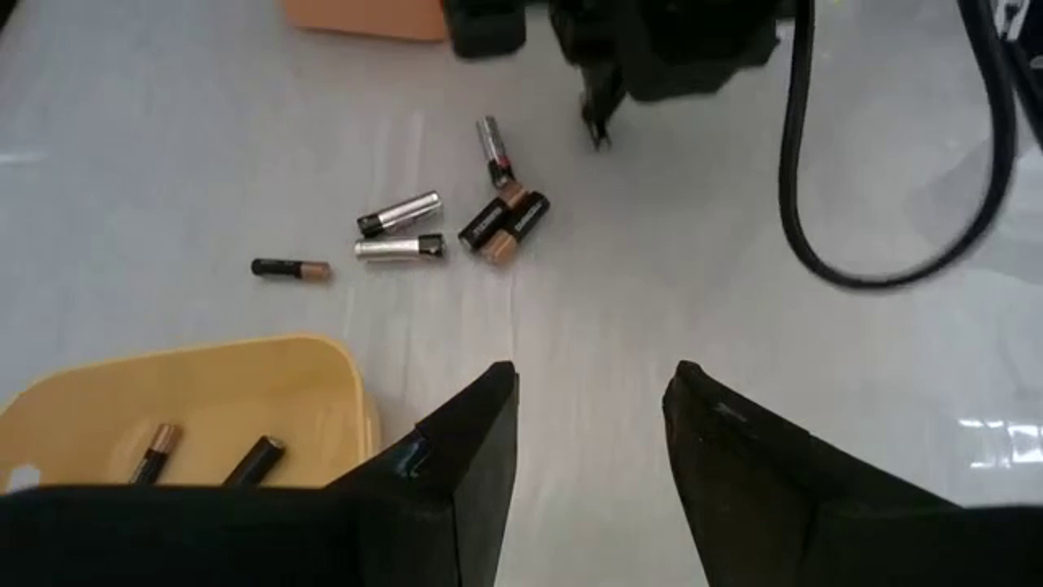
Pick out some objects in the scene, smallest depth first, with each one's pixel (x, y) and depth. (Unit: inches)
1. yellow plastic bin: [95, 423], 9.4 in
2. black and copper battery: [266, 452], 10.0 in
3. black and copper battery: [165, 439], 10.2 in
4. black and copper battery: [502, 247], 11.6 in
5. silver and black battery: [432, 247], 11.6 in
6. black and copper battery: [308, 271], 11.7 in
7. black and copper battery: [486, 224], 11.7 in
8. silver and black battery: [391, 219], 12.0 in
9. silver and black battery: [499, 168], 12.4 in

